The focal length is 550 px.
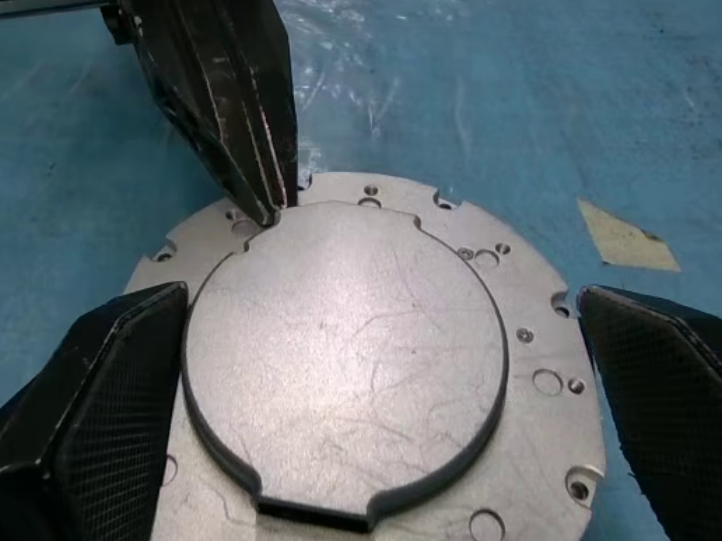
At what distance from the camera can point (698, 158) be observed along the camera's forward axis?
0.660ft

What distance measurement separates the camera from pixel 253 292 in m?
0.097

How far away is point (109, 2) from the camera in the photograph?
0.138m

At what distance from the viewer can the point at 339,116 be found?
19.1 cm

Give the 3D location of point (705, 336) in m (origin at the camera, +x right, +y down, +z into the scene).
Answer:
(0.046, 0.009, 0.076)

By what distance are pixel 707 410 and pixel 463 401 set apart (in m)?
0.031

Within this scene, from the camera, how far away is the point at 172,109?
0.115m

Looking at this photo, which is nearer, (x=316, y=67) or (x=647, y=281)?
(x=647, y=281)

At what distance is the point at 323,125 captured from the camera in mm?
188

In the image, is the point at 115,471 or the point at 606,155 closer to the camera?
the point at 115,471

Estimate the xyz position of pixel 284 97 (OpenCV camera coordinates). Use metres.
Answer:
(-0.016, -0.037, 0.116)

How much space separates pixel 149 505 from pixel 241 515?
0.042ft

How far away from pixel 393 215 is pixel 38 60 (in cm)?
15.5

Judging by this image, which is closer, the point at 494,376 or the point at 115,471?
the point at 115,471

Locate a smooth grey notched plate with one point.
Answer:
(350,350)

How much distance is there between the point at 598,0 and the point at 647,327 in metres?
0.237

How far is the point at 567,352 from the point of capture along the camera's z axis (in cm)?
9.6

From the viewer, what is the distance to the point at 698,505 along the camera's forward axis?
7.2 cm
